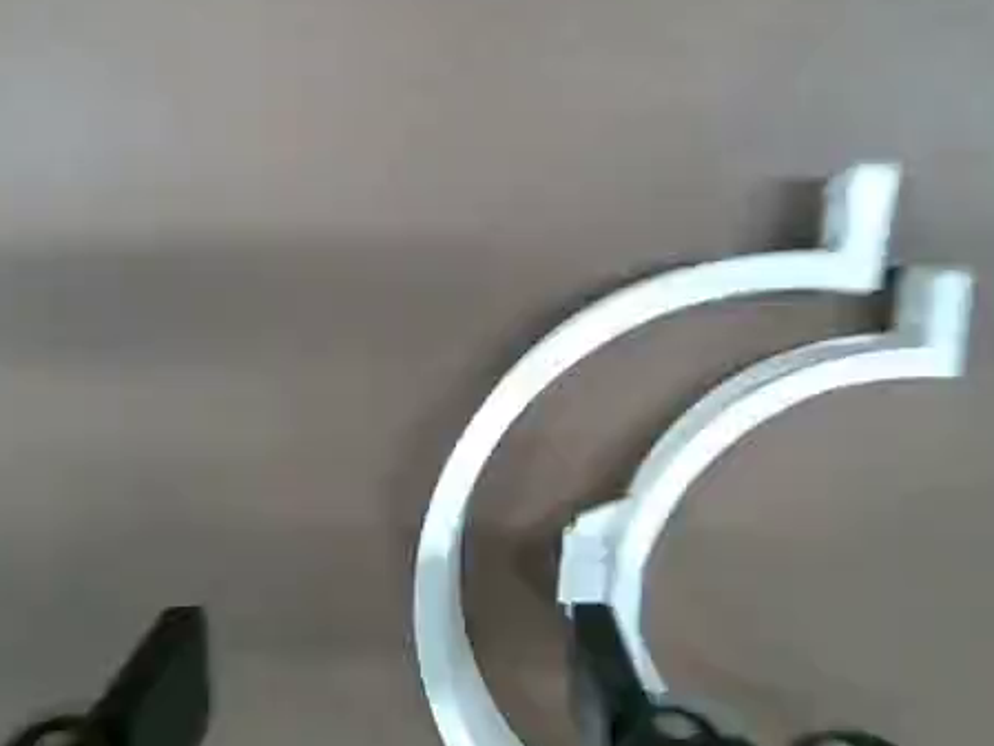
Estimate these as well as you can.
Q: I need to center on the small clamp at pixel (x=747, y=403). Shift left or right?
A: right
Q: Relative to my fingertips, how far to the side is the large clamp at pixel (x=443, y=545) (cm)? Leave out the unit. Positive means right.
A: 0.9
Q: How far forward must the end effector still travel before its fingertips come level with the large clamp at pixel (x=443, y=545) (cm)? Leave out the unit.
A: 3.8
Q: How far is the small clamp at pixel (x=747, y=403) displaced vertically from the end effector's aim, in the end effector frame (cm)? Leave out the unit. Positive means up.
A: 3.6
